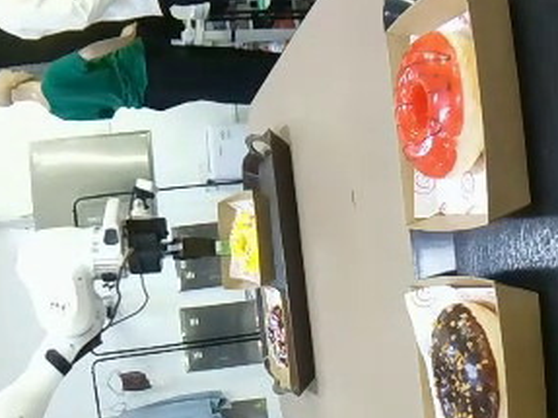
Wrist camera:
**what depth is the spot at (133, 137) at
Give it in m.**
Estimated at 4.695 meters.

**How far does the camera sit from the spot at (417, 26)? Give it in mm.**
It's 443 millimeters away.

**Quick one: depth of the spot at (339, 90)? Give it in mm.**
It's about 744 millimeters away.

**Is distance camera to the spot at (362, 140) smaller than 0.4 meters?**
no

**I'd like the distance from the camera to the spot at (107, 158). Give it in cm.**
Roughly 465.1 centimeters.

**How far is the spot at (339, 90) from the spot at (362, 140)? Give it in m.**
About 0.082 meters apart.

